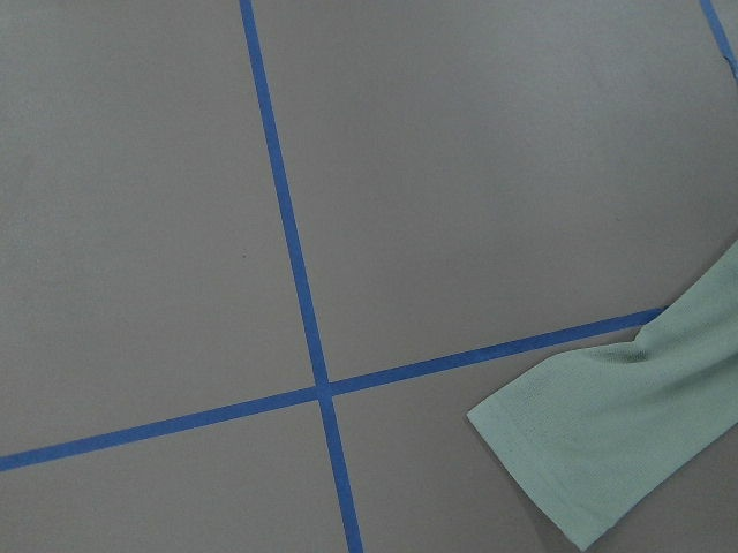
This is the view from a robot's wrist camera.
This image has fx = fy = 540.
**Question:** Estimate the camera's range to point (655, 432).
**Answer:** 15.4 in

**Question:** Estimate the camera's range to point (319, 447).
**Answer:** 15.1 in

**Question:** Estimate the camera's range to point (232, 190).
**Answer:** 16.7 in

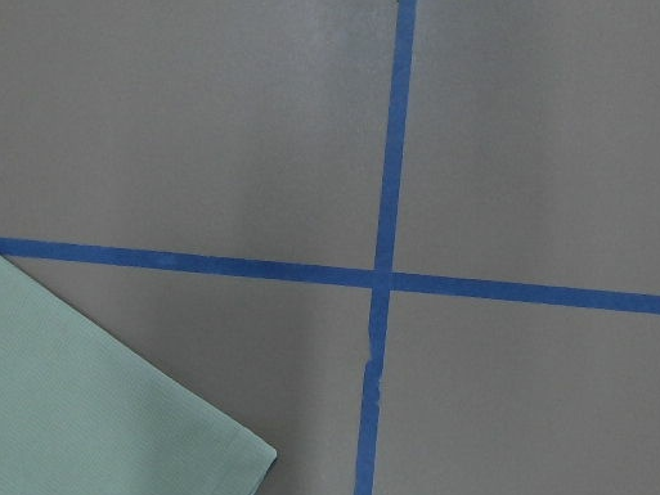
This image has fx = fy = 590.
**Question:** Estimate the camera's range to point (557, 314).
**Answer:** 12.8 in

**Question:** Estimate the camera's range to point (0, 23).
**Answer:** 13.8 in

**Question:** Estimate the camera's range to point (393, 284).
**Answer:** 13.0 in

